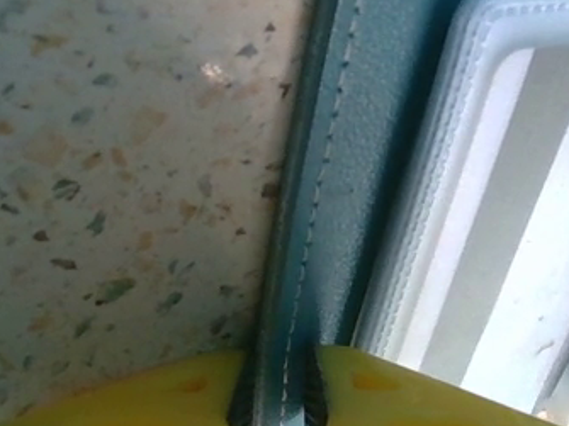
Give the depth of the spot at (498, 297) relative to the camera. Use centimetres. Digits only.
10.1
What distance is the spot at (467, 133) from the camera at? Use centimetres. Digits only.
7.3
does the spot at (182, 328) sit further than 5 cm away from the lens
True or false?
true
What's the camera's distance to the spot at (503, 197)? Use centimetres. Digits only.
8.5
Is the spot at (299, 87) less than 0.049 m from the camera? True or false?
false
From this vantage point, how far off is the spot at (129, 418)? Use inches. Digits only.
2.8
